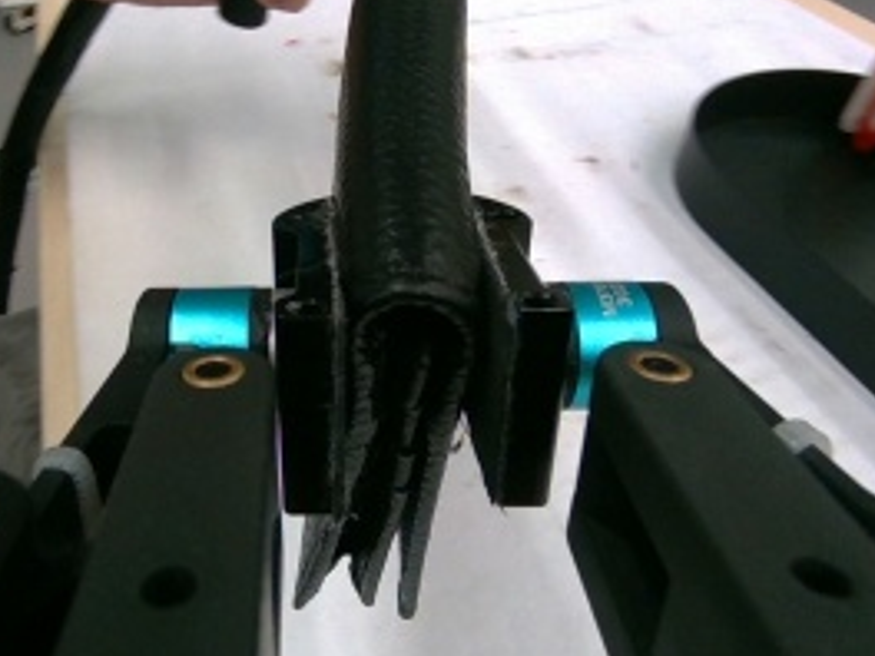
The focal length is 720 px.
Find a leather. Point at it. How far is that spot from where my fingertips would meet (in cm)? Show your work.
Where the fingertips would meet: at (394, 339), depth ≈ 11.2 cm
Leather: at (409, 240), depth ≈ 9.4 cm
Forward = object depth - fingertip depth = 9.4 - 11.2 = -1.8 cm
Right of the fingertips ≈ 0.1 cm
Down from the fingertips ≈ -1.4 cm
Total distance = √(forward² + right² + down²) = √((-1.8)² + 0.1² + (-1.4)²) = 2.3 cm
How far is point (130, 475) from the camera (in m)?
0.060
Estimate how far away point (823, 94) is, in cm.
37.8
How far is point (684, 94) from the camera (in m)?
0.419
